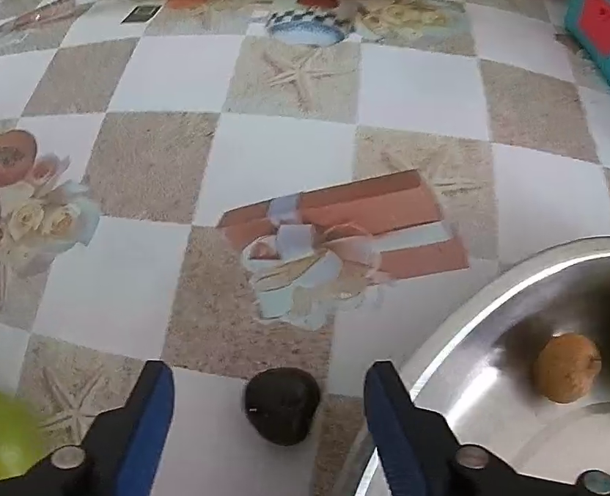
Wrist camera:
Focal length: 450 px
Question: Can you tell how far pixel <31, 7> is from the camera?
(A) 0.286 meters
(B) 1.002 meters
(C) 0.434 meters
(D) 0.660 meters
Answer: A

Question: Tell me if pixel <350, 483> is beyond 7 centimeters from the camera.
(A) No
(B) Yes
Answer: B

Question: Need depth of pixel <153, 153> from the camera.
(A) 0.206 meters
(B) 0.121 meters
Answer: A

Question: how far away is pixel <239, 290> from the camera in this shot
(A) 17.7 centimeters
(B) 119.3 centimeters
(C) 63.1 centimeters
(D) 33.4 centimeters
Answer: A

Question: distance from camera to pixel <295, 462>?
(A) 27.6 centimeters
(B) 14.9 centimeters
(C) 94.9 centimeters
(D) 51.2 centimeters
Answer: B

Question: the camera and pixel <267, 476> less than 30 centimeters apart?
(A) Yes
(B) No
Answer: A

